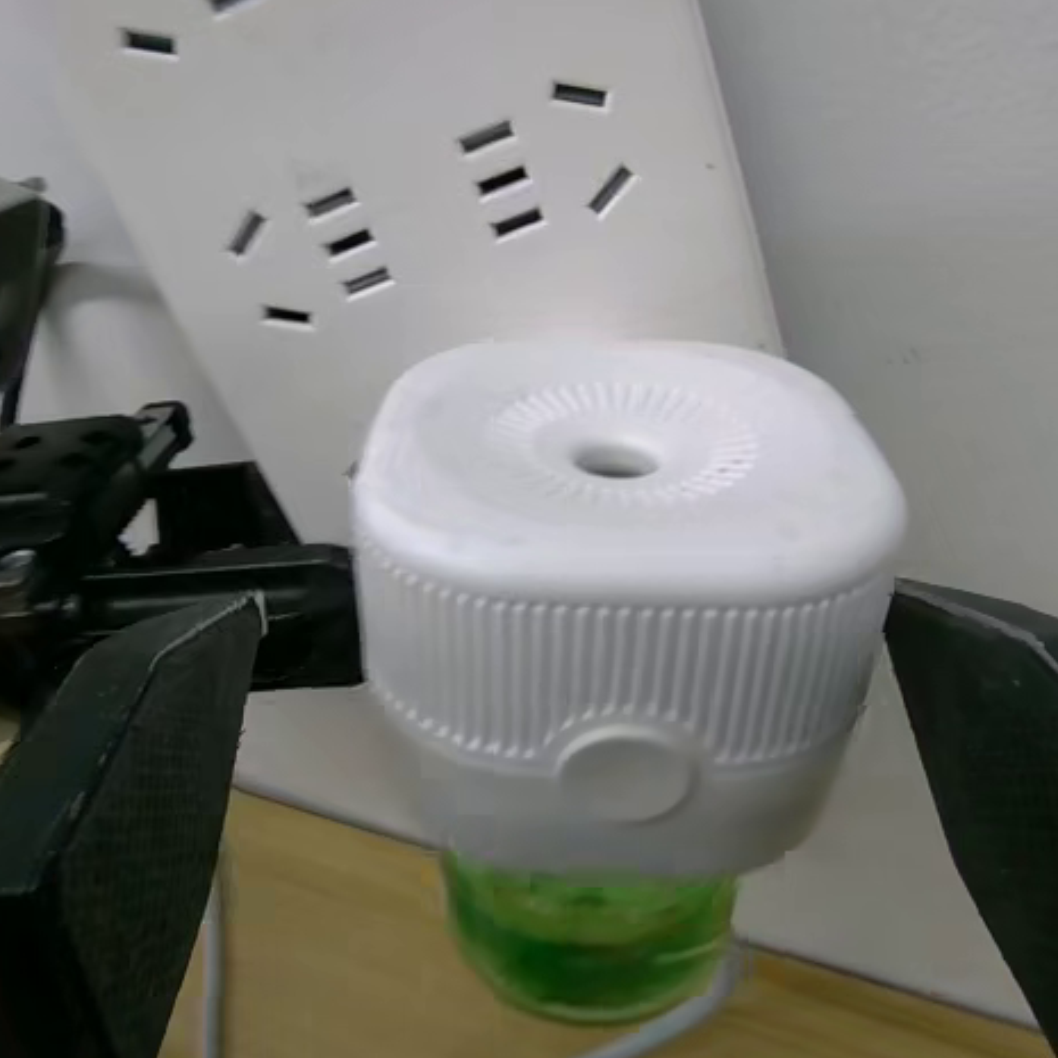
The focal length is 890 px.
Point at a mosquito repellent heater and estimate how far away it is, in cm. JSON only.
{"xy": [629, 604], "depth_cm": 7.7}
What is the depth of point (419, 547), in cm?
8.0
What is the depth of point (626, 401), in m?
0.104
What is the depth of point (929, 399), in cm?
17.3
